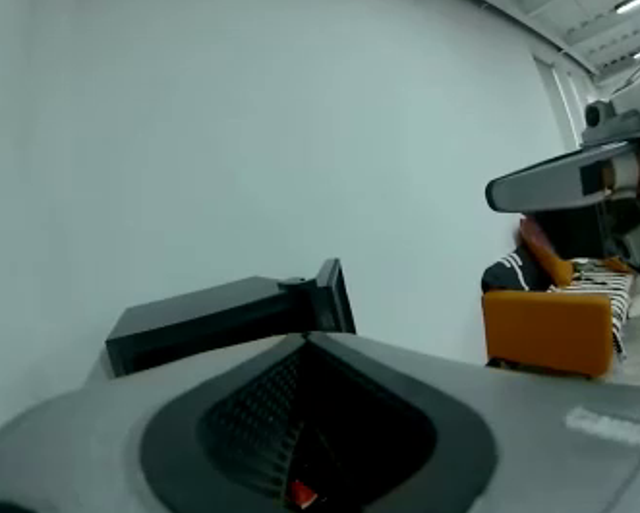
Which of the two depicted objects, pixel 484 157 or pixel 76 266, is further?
pixel 484 157

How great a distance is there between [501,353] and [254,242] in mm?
1480

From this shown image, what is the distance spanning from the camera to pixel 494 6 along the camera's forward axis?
1.911 metres

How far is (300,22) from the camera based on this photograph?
101.2cm

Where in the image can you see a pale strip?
[619, 426]

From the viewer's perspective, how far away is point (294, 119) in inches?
39.59

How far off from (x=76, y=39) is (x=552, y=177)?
122.2 centimetres

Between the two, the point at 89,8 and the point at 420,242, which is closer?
the point at 89,8

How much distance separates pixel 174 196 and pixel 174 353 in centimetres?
53.0

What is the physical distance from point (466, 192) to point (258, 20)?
136.1 cm

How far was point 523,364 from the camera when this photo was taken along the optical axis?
4.669 ft

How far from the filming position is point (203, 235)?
864 millimetres

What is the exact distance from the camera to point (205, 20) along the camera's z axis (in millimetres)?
817

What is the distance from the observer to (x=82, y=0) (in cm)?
57.6

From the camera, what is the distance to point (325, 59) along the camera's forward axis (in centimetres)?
107.3

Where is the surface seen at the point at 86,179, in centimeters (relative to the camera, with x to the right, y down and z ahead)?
(-67.4, -19.7, 66.9)

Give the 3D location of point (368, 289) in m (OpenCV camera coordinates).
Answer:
(0.191, 0.132, 1.174)

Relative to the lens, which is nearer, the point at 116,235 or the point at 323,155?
the point at 116,235
